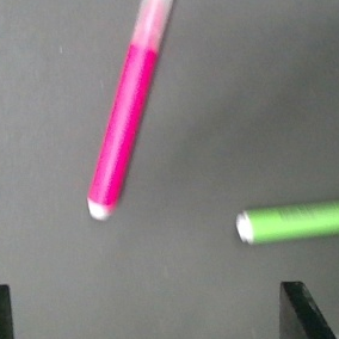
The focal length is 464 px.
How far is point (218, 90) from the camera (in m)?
0.272
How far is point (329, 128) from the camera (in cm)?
28.4
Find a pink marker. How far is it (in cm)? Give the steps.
Pixel: (123, 116)
Edge pixels: (115, 96), (145, 104)
Apparent size = sqrt((145 - 115)^2 + (104 - 96)^2) = 31 px
Actual size: about 1.8 cm
Distance = focal length * actual size / apparent size = 464 * 1.8 / 31 = 26.9 cm
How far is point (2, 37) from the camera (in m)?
0.254
